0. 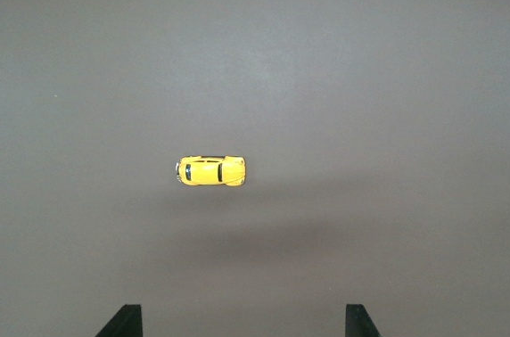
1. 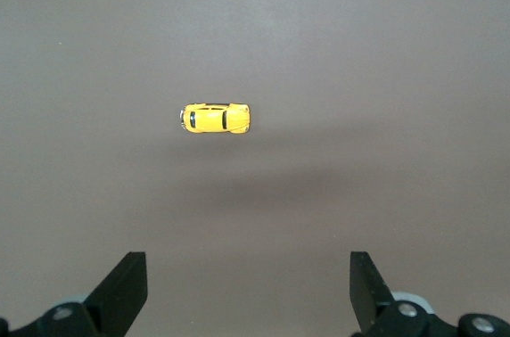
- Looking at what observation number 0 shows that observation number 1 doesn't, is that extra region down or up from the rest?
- up
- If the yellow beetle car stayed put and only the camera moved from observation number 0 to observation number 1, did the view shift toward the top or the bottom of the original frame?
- the bottom
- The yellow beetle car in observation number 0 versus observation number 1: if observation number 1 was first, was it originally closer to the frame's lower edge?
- no
